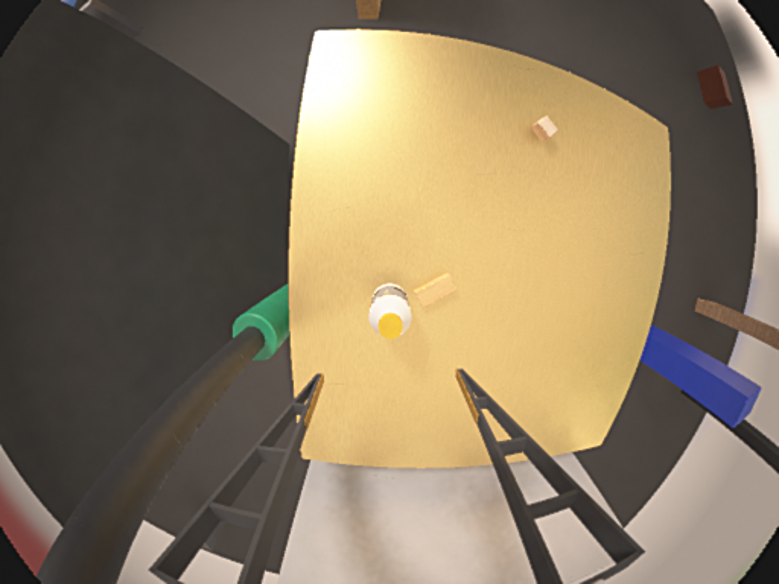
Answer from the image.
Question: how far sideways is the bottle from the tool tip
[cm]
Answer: Right 0.4 centimeters

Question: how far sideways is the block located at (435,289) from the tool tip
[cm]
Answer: Right 7.6 centimeters

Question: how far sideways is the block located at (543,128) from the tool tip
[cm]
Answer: Right 25.2 centimeters

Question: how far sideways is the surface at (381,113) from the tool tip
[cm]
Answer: Left 0.8 centimeters

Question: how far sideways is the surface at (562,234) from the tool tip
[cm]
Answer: Right 30.9 centimeters

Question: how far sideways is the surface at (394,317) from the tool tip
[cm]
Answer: Right 0.9 centimeters

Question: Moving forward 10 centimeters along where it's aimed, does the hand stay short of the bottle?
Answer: Yes

